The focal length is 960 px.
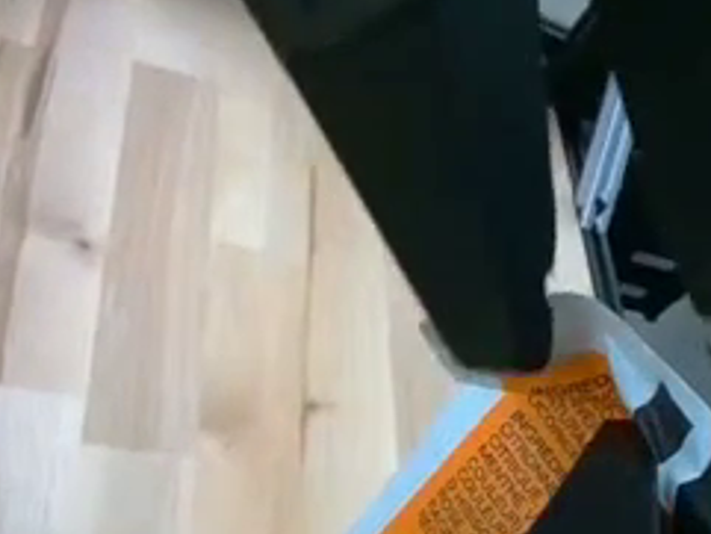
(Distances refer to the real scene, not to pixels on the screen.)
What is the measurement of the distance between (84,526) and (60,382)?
0.199 feet

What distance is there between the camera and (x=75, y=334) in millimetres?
423

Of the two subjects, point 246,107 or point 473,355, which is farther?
point 246,107

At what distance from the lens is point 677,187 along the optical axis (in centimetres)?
11.9

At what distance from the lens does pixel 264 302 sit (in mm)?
470

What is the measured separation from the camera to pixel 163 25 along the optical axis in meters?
0.548

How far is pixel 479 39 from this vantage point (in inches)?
3.19

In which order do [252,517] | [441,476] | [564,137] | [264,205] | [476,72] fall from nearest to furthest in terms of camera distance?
[476,72] < [441,476] < [252,517] < [264,205] < [564,137]

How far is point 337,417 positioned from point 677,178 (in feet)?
1.125

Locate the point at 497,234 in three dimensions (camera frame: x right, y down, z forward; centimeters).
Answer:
(1.3, -0.3, 8.5)

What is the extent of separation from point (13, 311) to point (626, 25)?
1.120ft

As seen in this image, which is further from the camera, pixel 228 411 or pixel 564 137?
pixel 564 137

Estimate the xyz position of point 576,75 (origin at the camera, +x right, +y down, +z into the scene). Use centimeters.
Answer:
(15.0, -13.1, 64.1)

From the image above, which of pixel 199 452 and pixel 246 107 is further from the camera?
pixel 246 107

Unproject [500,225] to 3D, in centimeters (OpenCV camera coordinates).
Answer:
(1.3, -0.4, 8.5)

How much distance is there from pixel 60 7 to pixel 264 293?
0.182m

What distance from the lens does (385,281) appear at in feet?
1.667

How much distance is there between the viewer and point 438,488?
12.4cm

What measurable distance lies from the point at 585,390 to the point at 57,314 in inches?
13.76

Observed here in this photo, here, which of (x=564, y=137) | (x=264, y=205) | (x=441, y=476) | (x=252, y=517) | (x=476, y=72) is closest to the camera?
(x=476, y=72)

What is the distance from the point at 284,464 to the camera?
42.5cm

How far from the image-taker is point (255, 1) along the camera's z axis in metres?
0.099

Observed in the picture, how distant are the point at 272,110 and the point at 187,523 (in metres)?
0.241
